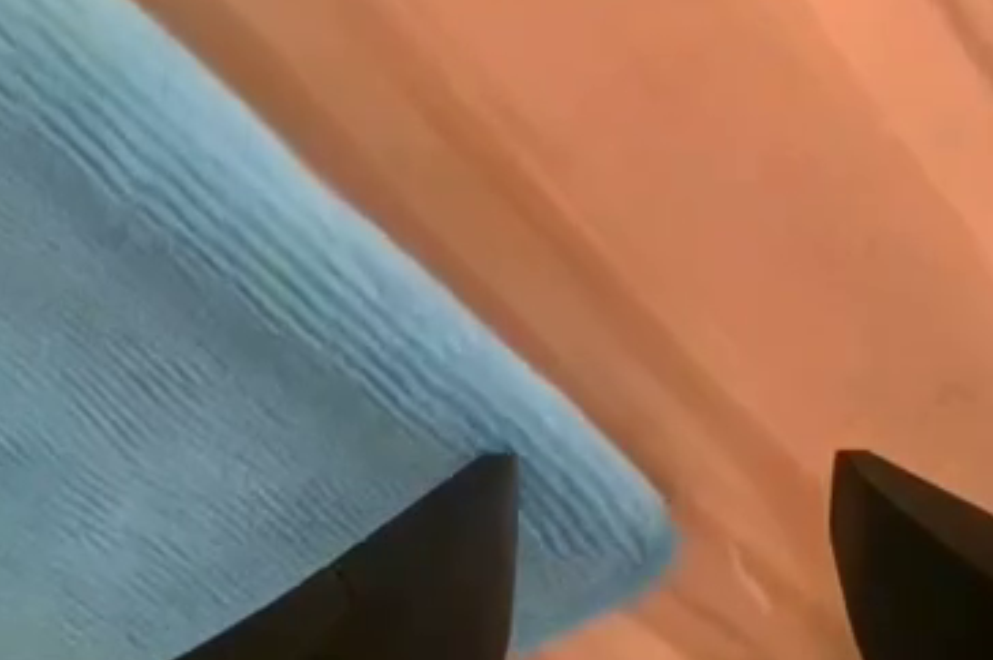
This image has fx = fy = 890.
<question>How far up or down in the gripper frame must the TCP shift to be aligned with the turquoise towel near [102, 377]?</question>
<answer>Target offset 0.008 meters up.</answer>
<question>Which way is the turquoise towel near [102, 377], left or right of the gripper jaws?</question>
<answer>The turquoise towel near [102, 377]? left.</answer>
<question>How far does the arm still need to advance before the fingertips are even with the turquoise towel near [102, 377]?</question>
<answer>About 0.016 meters.</answer>
